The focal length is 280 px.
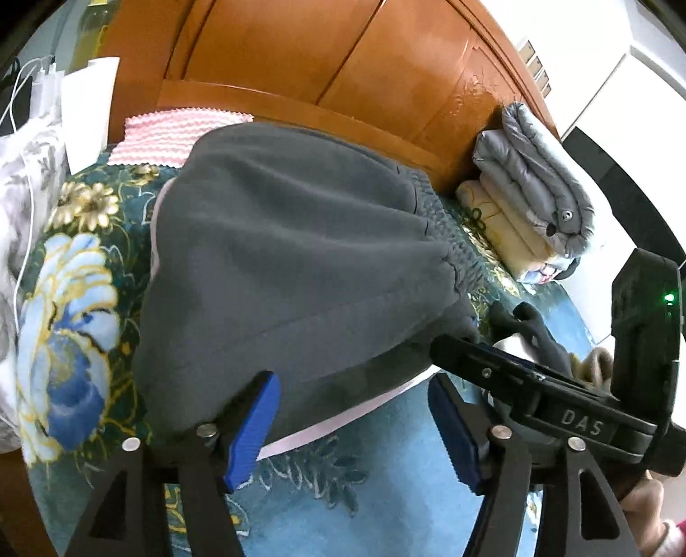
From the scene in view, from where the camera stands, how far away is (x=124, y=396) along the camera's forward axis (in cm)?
14.1

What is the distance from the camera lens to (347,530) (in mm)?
148

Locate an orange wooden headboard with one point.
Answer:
(329,61)

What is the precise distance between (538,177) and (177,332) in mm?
831

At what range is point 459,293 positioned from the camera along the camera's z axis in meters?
0.188

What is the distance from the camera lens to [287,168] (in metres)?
0.151

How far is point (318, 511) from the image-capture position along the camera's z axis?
15.3 centimetres

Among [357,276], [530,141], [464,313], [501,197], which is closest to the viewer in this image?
[357,276]

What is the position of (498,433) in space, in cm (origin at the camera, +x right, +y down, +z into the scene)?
(4.7, 4.5, 6.4)

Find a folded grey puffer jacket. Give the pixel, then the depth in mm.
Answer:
(532, 174), 595 mm

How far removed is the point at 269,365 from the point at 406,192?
6.20 inches

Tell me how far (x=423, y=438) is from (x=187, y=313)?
0.852 ft

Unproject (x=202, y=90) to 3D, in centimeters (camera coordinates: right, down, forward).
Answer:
(-22.7, -30.9, 33.0)

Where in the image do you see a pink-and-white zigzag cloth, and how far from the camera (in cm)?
[175,136], 32.5 cm

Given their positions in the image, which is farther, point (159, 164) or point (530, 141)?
point (530, 141)

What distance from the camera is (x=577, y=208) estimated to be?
510mm

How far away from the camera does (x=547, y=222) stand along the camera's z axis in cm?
59.7

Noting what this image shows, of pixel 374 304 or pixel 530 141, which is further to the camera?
pixel 530 141

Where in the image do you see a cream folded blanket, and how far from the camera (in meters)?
(505,228), 0.743 meters

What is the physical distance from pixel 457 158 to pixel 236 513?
924mm

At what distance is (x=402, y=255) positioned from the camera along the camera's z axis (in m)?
0.155
